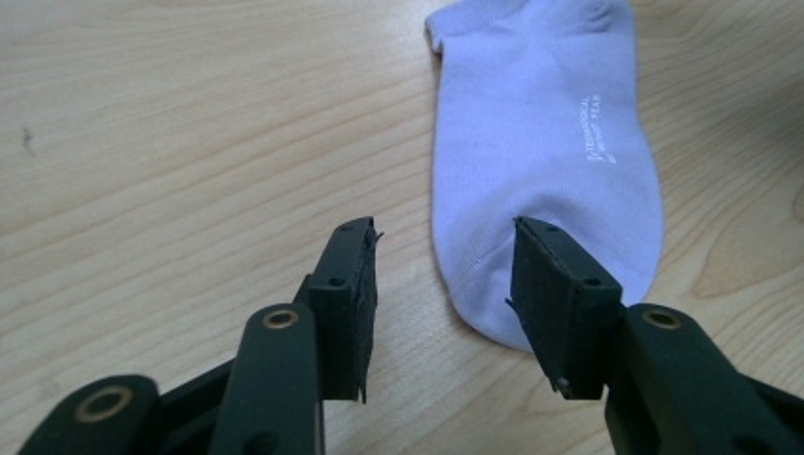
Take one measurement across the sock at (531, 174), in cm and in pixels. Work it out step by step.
Actual size ≈ 8.4 cm
Opposite edges: (435, 177), (655, 171)
Size in pixels = √((655 - 435)² + (177 - 171)²) = 220 px
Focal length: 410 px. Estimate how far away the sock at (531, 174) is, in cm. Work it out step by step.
Depth = focal length × actual size / size in pixels = 410 × 8.4 / 220 = 15.7 cm
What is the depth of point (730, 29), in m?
0.20
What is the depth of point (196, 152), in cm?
15.8
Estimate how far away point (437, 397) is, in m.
0.12
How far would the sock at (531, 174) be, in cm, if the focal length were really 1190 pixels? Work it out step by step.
Depth = focal length × actual size / size in pixels = 1190 × 8.4 / 220 = 45.4 cm
